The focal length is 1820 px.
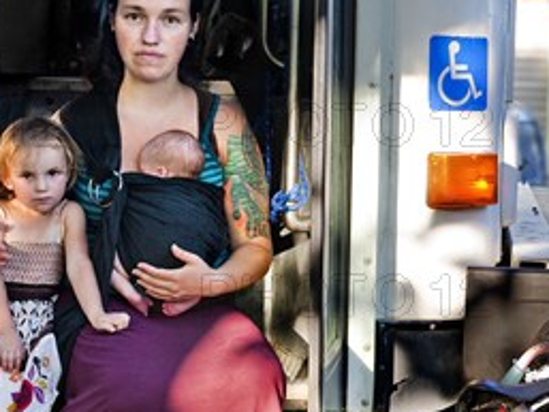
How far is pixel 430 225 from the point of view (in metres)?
5.57

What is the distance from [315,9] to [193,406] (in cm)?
123

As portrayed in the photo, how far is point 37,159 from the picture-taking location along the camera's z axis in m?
5.41

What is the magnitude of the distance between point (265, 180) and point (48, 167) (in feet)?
2.32

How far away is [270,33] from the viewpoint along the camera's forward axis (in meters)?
5.84

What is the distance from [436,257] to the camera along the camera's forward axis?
5.59 m

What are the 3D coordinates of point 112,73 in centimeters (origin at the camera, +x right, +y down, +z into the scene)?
(-51, -42, 578)

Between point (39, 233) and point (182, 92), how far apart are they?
633 millimetres

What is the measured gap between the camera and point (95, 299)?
18.0 feet

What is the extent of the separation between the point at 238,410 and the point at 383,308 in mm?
548

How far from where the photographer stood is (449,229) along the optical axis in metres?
5.59

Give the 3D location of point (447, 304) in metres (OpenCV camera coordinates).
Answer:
(0.53, 0.30, 5.61)

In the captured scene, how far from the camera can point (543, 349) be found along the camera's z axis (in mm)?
5115

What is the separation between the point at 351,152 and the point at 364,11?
429mm

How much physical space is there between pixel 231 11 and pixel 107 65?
0.54 metres

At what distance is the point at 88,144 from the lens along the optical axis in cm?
567

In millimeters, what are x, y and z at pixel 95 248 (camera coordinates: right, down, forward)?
(-540, 129, 5546)

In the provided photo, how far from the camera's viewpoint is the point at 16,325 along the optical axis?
5408mm
